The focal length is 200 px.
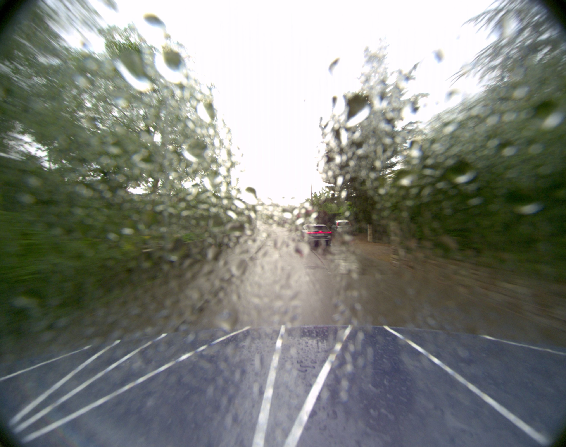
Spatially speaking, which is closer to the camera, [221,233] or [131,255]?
[131,255]

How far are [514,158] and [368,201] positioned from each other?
12.2 metres

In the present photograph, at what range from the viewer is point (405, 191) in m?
5.08

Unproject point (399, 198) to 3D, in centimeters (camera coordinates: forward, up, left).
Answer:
(546, 75, -315)

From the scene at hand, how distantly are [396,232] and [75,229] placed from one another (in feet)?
29.2

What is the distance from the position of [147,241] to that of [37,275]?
4.33 meters

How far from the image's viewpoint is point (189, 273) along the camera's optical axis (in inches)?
252

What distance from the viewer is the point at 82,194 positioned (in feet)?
19.0

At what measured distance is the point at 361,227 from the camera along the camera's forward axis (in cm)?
2056

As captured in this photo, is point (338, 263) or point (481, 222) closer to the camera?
point (481, 222)

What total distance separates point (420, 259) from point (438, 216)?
1182mm

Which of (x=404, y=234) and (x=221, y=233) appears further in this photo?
(x=221, y=233)

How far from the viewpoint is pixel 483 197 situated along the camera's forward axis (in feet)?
11.1

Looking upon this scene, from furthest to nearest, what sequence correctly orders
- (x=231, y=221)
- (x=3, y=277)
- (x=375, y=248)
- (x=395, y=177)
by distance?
(x=231, y=221), (x=375, y=248), (x=395, y=177), (x=3, y=277)

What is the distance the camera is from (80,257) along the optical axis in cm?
373

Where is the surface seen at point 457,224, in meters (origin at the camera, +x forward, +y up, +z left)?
(4.05, 0.02, -3.53)

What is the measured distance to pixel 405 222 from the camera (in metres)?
5.67

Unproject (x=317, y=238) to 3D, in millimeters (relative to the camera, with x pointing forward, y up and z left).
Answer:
(12956, -833, -2196)

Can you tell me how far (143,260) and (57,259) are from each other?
1349 mm

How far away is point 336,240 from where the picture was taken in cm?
1741

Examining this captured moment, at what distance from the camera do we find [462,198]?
3655 mm

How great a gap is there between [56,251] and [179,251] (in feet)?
8.52

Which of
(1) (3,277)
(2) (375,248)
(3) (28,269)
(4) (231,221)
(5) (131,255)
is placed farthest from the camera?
(4) (231,221)
